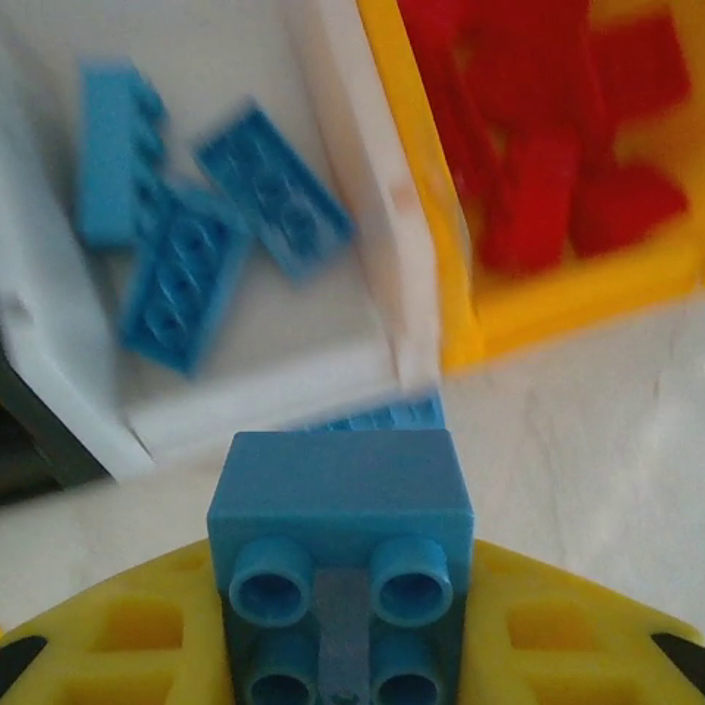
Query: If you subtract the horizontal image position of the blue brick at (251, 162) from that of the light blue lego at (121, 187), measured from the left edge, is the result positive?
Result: no
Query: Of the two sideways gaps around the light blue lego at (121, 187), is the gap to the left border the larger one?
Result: no
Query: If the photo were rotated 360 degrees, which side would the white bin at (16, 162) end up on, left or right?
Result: left
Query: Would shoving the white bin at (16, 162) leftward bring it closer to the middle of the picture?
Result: no
